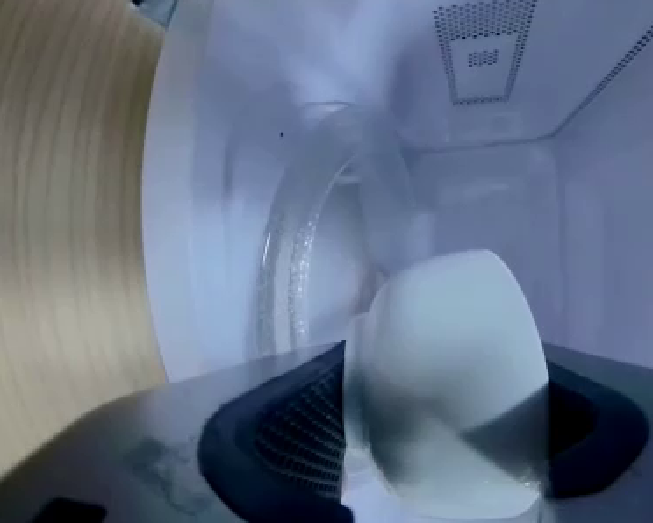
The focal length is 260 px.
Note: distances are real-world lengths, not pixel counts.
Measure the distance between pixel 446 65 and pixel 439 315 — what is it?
0.158 meters

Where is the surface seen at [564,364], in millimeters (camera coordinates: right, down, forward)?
(59, 31, 51)

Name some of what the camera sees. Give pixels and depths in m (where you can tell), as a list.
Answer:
- white bowl (444, 388): 0.065 m
- glass turntable (316, 241)

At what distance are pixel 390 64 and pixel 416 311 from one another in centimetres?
15.0

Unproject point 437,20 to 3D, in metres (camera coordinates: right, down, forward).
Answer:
(0.047, -0.122, 0.092)

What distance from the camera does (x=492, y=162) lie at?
0.230 metres

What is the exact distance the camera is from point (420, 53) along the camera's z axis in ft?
0.398

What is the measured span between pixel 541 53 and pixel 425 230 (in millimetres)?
206

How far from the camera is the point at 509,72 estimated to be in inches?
4.69

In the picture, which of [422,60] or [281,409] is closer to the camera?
[281,409]

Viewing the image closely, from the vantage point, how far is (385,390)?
0.075 metres

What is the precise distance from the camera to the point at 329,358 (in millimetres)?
87

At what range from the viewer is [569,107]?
0.448ft

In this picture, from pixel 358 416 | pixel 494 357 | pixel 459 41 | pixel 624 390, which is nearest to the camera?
pixel 624 390

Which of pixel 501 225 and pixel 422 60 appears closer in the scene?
pixel 422 60

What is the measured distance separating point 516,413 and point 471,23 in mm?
170

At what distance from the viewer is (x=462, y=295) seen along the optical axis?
2.68 inches

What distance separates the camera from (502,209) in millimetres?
237
